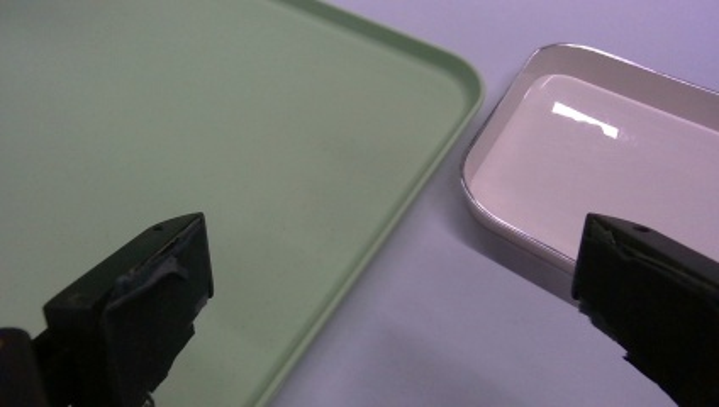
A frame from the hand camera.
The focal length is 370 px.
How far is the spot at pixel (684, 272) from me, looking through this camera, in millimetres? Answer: Roughly 64 millimetres from the viewpoint.
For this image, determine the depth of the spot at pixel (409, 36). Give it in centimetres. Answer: Depth: 23.6 centimetres.
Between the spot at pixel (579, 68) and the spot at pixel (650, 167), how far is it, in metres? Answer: ~0.076 metres
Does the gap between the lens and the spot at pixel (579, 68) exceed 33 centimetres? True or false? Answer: False
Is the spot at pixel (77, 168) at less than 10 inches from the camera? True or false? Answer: True
